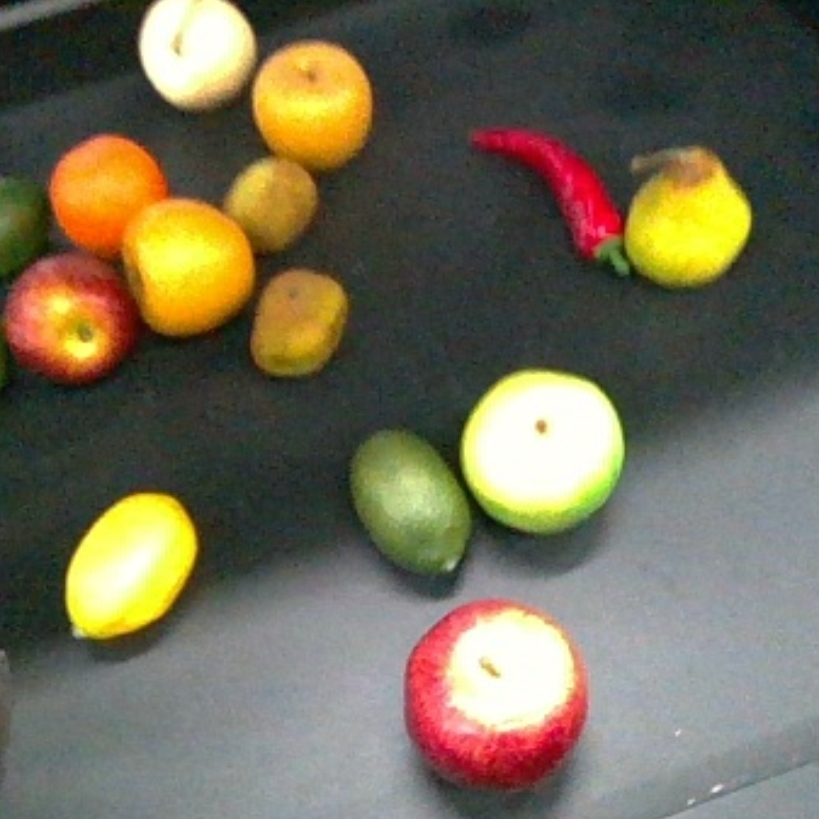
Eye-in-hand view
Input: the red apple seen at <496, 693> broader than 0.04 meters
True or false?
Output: True.
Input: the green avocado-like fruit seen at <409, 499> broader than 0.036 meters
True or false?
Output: True.
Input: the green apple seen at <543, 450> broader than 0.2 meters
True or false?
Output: False.
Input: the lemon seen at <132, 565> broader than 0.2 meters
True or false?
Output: False.
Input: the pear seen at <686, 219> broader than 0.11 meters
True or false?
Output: False.
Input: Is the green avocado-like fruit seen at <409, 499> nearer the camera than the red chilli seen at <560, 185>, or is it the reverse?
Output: That would be the green avocado-like fruit.
